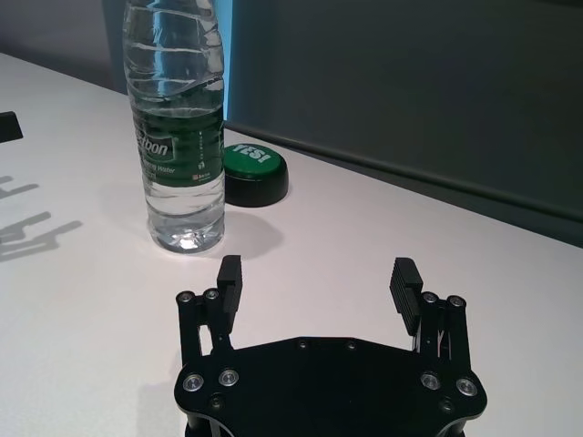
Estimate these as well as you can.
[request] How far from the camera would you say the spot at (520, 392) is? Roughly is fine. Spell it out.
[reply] Two hundred forty millimetres.
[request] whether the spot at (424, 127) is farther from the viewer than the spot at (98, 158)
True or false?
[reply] True.
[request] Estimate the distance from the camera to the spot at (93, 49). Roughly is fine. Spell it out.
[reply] Five hundred ninety-seven millimetres.
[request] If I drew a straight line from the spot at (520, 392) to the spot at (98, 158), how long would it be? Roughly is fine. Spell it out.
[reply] Four hundred forty-nine millimetres.
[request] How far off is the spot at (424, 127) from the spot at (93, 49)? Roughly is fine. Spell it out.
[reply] Six hundred forty-five millimetres.
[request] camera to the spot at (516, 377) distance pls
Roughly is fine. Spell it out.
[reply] Two hundred forty-nine millimetres.
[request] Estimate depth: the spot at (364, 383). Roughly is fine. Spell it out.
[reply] One hundred one millimetres.
